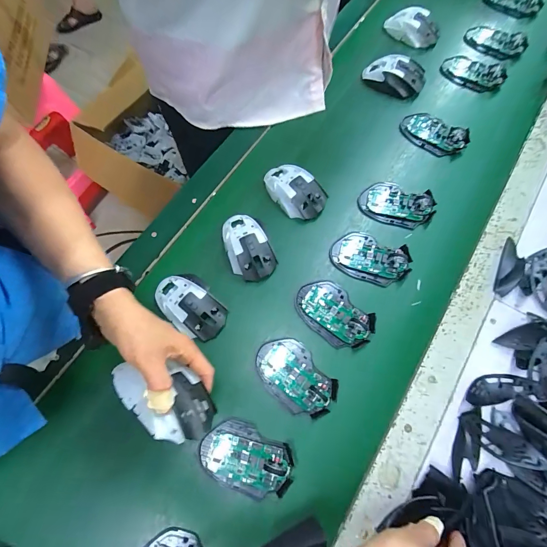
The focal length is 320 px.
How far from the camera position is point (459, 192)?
0.531 metres

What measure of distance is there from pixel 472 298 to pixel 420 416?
0.614 ft

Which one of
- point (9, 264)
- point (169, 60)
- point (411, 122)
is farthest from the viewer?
point (411, 122)

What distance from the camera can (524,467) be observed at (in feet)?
1.249

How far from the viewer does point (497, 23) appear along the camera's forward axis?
0.700 meters

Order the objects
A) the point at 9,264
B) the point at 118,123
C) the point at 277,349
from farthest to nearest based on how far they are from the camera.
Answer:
the point at 118,123, the point at 277,349, the point at 9,264

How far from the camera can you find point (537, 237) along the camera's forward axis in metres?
0.499

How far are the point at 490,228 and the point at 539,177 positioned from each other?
0.148 m

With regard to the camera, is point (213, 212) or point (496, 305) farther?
point (213, 212)

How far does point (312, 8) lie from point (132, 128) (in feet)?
3.210

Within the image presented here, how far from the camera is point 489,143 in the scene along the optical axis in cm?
56.3

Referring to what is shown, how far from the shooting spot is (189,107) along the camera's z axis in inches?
22.38

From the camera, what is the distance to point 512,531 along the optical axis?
0.337 m

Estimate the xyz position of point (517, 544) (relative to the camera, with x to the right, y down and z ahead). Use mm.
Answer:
(252, 280, 334)

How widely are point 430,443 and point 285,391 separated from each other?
190mm

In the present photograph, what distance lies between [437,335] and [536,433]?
0.151 meters

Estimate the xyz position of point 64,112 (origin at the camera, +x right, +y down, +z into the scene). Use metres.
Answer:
(-0.701, -0.540, 1.083)

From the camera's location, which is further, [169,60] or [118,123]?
[118,123]

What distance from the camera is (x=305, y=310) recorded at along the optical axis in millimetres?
462

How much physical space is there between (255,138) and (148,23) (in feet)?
0.735

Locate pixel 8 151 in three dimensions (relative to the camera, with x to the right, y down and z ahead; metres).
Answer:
(-0.240, -0.111, 0.293)

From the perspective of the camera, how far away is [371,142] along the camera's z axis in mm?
613

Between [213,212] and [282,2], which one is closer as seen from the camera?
[282,2]
